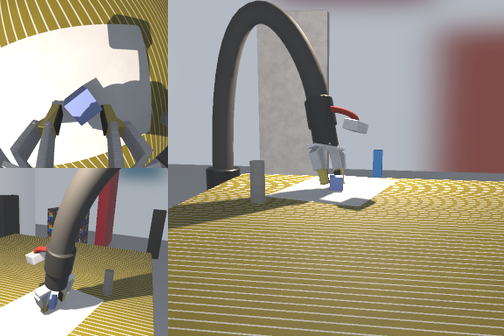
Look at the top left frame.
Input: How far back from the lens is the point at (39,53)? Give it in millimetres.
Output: 119 mm or so.
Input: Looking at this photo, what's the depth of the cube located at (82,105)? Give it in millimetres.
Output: Depth: 104 mm.
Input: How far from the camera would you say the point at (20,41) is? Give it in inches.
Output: Roughly 4.4 in.
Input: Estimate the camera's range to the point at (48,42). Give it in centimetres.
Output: I'd say 12.0 cm.
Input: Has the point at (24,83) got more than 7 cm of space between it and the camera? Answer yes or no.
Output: Yes
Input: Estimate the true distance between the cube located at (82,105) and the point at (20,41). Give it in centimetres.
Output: Straight line: 11.9 cm.
